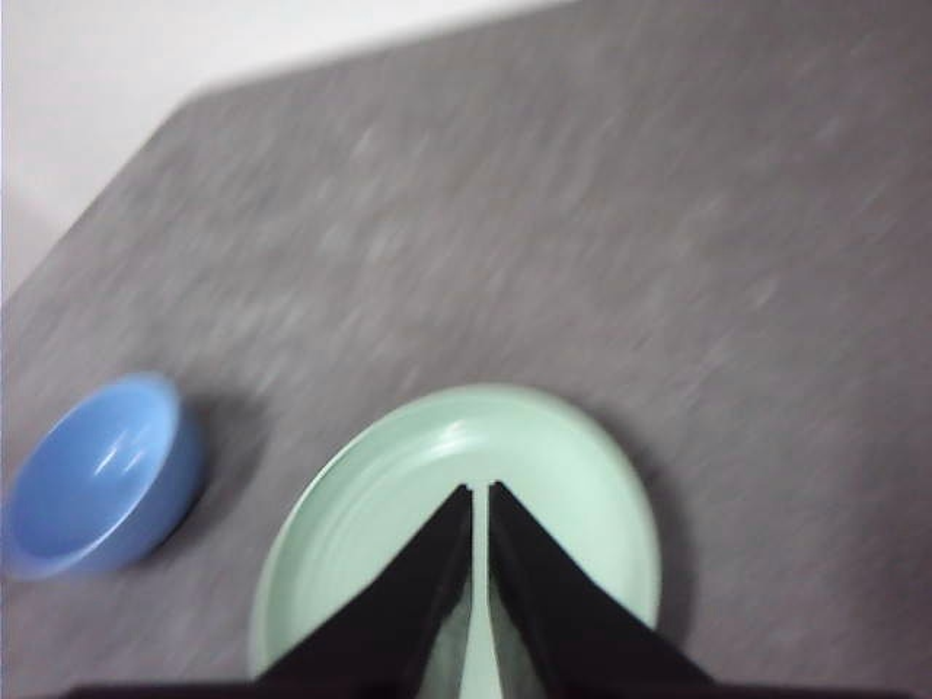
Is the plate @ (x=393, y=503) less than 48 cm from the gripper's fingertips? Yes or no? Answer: Yes
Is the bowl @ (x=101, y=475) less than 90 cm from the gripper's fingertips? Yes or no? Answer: Yes
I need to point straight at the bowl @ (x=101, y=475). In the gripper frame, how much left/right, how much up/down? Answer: 26.7 cm left; 18.1 cm down
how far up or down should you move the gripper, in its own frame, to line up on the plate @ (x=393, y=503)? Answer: 13.8 cm down
